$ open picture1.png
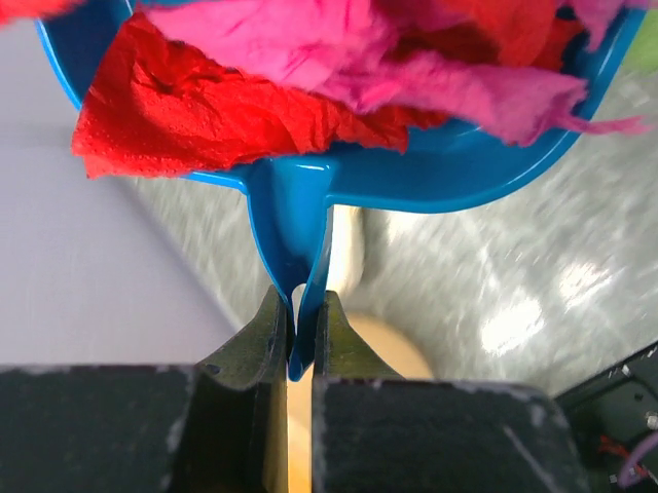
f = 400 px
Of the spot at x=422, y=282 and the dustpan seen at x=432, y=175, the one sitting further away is the spot at x=422, y=282.
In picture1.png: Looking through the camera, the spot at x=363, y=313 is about forty-eight centimetres away.
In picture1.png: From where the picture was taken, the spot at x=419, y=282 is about forty-five centimetres away.
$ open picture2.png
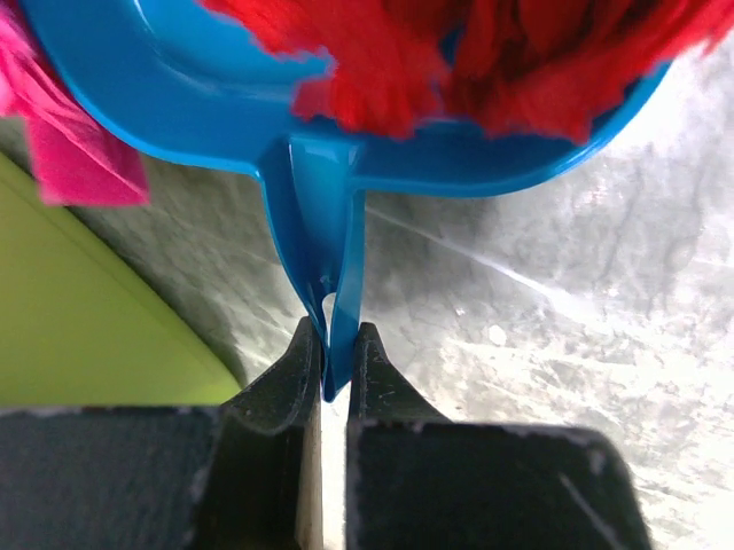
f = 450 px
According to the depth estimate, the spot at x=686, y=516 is twenty centimetres from the camera.
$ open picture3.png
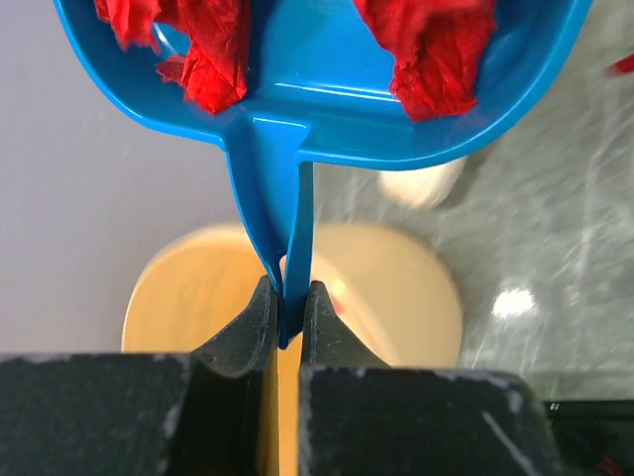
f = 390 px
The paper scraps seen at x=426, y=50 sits eight centimetres from the camera.
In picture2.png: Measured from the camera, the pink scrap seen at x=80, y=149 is ten centimetres away.
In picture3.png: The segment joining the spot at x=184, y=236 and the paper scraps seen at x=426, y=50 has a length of thirty-eight centimetres.
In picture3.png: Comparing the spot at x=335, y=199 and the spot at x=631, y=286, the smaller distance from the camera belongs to the spot at x=631, y=286.
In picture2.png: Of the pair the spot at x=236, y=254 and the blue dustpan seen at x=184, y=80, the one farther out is the spot at x=236, y=254.
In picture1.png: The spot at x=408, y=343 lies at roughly forty-six centimetres from the camera.
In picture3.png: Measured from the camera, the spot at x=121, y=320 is thirty-five centimetres away.
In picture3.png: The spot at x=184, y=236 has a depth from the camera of forty-two centimetres.
